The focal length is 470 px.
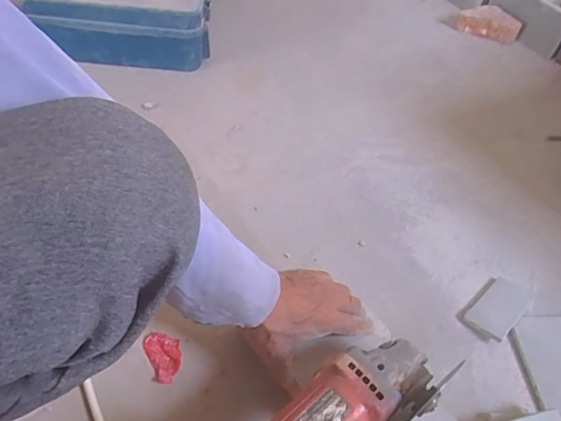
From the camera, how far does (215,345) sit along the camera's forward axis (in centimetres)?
54.3

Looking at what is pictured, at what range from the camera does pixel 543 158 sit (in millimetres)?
831

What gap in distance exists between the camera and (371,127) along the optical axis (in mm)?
844

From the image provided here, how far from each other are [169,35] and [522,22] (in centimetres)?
83.8

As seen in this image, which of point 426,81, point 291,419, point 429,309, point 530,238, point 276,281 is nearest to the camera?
point 291,419

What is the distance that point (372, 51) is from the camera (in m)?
1.004

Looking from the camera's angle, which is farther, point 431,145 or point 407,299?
point 431,145

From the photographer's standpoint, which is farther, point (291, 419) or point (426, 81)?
point (426, 81)

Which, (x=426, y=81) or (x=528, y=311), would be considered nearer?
(x=528, y=311)

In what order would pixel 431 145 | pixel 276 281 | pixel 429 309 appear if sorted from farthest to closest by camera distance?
1. pixel 431 145
2. pixel 429 309
3. pixel 276 281

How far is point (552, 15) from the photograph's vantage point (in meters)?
1.073

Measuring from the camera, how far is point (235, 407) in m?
0.501

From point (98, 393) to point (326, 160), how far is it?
0.472 metres

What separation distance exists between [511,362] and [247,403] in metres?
0.322

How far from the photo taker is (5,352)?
0.219 meters

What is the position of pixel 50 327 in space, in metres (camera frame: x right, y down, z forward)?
(-0.107, 0.055, 0.221)

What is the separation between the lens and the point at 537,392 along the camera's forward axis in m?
0.544

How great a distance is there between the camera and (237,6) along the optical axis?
1.111 m

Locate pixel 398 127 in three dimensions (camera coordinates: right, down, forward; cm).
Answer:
(21.8, -15.4, 86.4)

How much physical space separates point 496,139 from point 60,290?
84.4 centimetres

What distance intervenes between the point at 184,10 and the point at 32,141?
66.3 cm

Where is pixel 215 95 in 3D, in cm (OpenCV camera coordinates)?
(-11.5, -20.3, 83.6)

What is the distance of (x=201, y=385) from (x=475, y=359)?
32.5 cm
